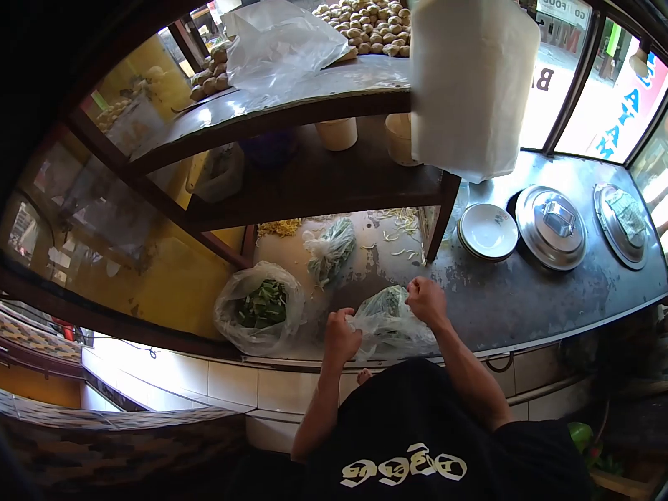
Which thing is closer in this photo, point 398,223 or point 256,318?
point 256,318

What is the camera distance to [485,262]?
0.617 m

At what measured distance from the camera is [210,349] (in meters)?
0.618

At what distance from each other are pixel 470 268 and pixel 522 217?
227 mm

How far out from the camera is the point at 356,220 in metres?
0.746

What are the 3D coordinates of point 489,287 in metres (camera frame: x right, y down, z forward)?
(0.409, 0.097, 0.587)

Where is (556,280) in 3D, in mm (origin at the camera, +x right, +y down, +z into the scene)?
(644, 85, 536)

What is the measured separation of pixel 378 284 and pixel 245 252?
0.408m

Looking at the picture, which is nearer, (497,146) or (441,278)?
(497,146)

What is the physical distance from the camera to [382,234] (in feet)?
2.337

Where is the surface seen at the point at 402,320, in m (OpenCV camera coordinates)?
(0.133, 0.138, 0.480)

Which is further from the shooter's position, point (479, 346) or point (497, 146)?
point (479, 346)

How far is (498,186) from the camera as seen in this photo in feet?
2.461

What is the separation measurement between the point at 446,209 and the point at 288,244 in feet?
1.590

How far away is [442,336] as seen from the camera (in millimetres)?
416

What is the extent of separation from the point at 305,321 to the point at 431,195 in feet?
1.476

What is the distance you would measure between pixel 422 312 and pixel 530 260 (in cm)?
42.3

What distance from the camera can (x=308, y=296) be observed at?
68.0 centimetres

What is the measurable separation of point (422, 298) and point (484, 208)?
356 mm

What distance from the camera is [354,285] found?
2.201 feet

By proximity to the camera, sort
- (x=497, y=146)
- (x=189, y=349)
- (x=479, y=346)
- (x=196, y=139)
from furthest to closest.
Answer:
(x=189, y=349) > (x=479, y=346) > (x=196, y=139) > (x=497, y=146)

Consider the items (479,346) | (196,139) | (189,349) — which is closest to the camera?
(196,139)

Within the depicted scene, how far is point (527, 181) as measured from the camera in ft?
2.352
